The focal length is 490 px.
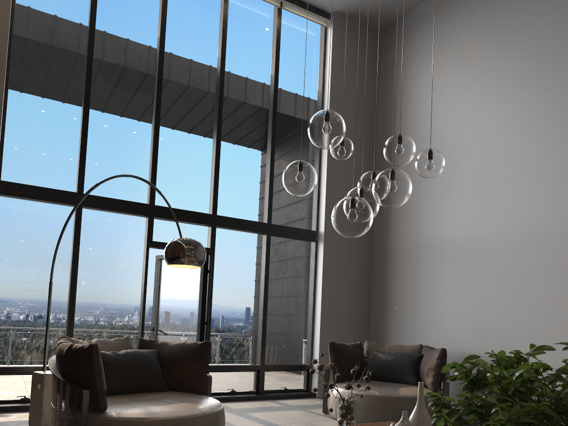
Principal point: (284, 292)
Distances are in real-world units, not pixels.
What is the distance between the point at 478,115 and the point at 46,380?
5871 mm

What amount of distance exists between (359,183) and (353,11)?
5.37 meters

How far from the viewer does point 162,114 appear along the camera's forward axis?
253 inches

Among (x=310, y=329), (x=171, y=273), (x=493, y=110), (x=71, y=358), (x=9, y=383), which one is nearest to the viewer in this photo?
(x=71, y=358)

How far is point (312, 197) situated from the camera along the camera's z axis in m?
7.59

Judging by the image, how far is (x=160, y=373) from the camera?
4453 millimetres

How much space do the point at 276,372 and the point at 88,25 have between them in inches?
203

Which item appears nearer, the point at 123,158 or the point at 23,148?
the point at 23,148

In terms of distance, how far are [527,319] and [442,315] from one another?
121cm

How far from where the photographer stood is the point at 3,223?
5460 mm

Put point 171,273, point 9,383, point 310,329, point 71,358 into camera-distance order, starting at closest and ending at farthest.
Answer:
point 71,358 < point 9,383 < point 171,273 < point 310,329

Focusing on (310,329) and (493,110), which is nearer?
(493,110)

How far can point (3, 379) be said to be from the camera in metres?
5.40

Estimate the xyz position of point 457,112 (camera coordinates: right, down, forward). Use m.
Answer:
(2.33, -2.41, 6.52)

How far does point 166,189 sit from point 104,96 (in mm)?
1334

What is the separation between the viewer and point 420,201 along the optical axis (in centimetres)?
698

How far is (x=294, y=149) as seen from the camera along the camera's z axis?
7450mm

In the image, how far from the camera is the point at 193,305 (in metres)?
6.69

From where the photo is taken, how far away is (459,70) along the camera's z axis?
21.4ft

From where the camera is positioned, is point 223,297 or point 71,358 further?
point 223,297

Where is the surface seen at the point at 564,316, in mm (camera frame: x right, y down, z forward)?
(2941, 256, 5093)

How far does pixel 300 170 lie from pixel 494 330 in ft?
12.4

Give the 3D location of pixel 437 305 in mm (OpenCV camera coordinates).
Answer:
(2084, 180, 6573)
